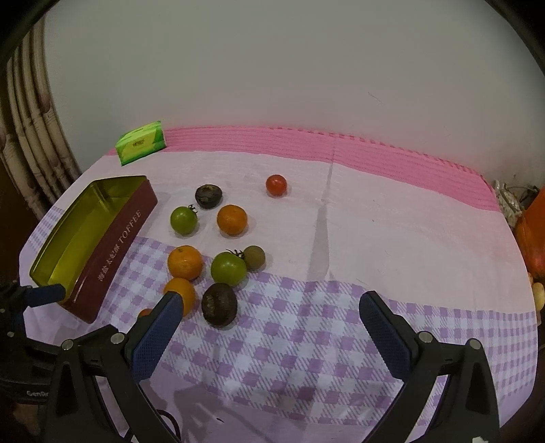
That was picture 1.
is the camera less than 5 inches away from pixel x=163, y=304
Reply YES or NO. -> YES
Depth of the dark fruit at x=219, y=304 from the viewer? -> about 6.8 inches
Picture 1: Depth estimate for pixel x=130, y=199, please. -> about 9.7 inches
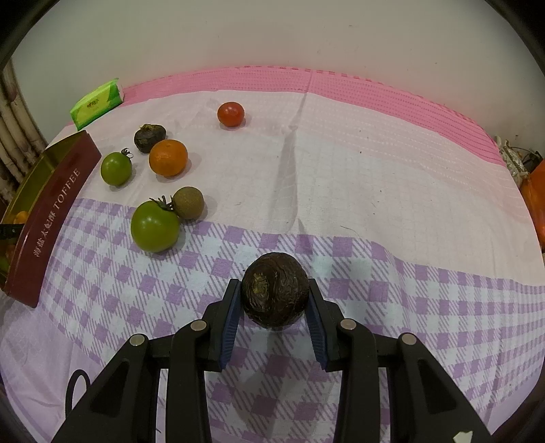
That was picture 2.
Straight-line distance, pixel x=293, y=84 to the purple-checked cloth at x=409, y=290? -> about 13.3 inches
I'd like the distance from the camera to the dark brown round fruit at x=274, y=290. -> about 4.0 inches
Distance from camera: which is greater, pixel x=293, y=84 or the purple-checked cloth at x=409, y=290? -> pixel x=293, y=84
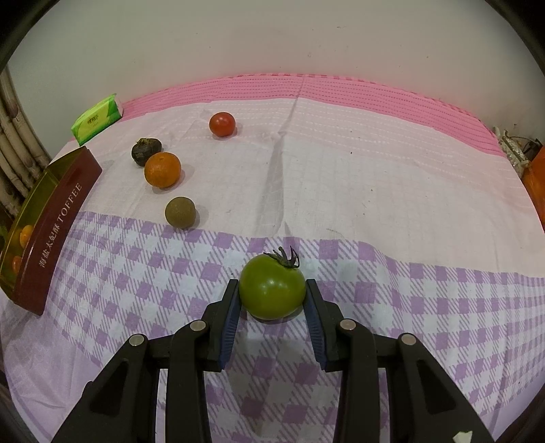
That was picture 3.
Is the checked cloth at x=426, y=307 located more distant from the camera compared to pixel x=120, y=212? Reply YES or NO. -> NO
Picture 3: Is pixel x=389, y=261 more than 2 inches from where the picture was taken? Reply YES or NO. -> YES
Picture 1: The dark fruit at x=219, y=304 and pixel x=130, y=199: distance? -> about 8.0 inches
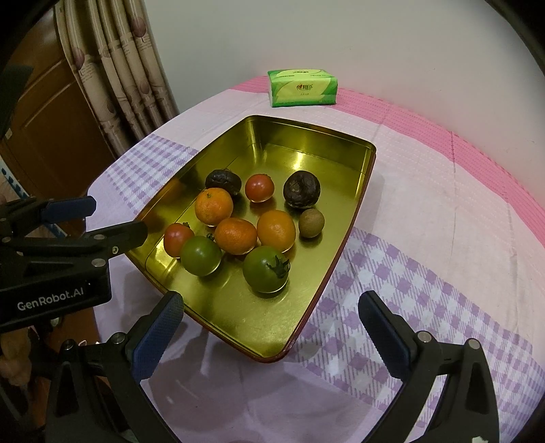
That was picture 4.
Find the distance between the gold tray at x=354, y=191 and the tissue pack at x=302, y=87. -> about 10.1 inches
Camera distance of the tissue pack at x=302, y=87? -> about 13.1 inches
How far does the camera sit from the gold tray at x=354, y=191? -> about 8.9 inches
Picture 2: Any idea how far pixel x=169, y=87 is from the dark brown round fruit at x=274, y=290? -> about 17.7 inches
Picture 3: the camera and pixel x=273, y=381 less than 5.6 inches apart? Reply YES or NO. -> YES
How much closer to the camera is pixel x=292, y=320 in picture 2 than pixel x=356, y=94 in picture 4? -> 11.5 inches
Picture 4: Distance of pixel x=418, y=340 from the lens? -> about 2.2 inches
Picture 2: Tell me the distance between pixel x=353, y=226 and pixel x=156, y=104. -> about 14.6 inches
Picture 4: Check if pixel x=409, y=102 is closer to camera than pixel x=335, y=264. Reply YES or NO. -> NO
